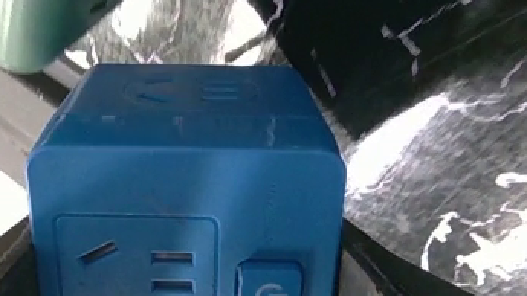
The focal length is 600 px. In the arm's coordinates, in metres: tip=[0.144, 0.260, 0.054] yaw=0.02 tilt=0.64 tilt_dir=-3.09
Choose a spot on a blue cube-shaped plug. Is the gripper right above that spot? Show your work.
Blue cube-shaped plug: pixel (185, 183)
Where the gripper would land: (283, 104)
Offset right in the image ≈ 0.012 m, ignoring height (the point only appears left of the landing spot because of the viewpoint)
Offset up in the image ≈ 0.042 m, ignoring height (the point only appears below the landing spot because of the viewpoint)
Image right, in the arm's axes = (cos(yaw), sin(yaw)) = (cos(0.02), sin(0.02)) = (1.000, 0.020)
Image up, in the arm's axes = (-sin(yaw), cos(yaw)) = (-0.020, 1.000)
Move = offset right * image right + offset up * image up = 0.012 * (1.000, 0.020) + 0.042 * (-0.020, 1.000) = (0.011, 0.042) m
Target = tip + move = (0.144, 0.260) + (0.011, 0.042) = (0.155, 0.302) m
Distance to move = sqrt(0.011^2 + 0.042^2) = 0.043 m
Lined up (within 0.02 m)? 0.043 >= 0.02, so no
